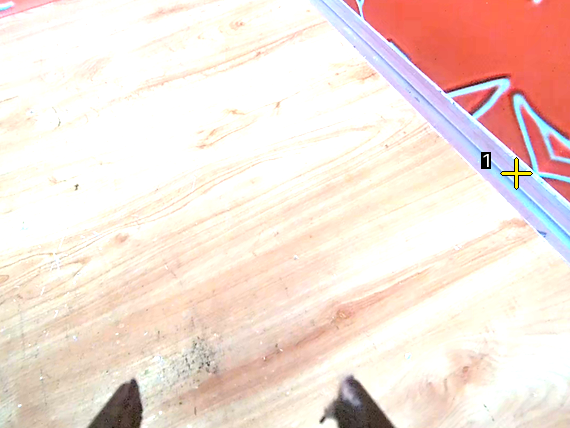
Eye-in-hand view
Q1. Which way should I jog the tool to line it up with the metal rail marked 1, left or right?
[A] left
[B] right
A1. [B]

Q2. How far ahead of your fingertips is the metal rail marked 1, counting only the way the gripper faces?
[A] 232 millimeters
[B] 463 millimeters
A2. [A]

